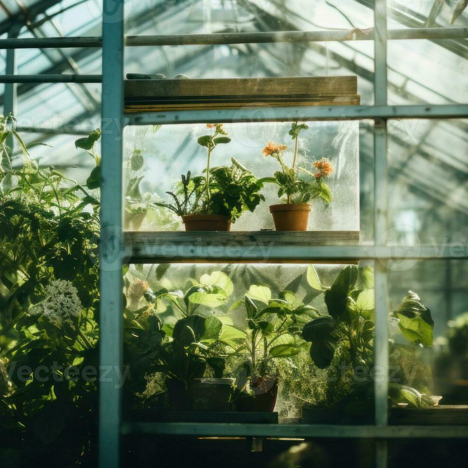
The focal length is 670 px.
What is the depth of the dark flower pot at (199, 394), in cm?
258.0
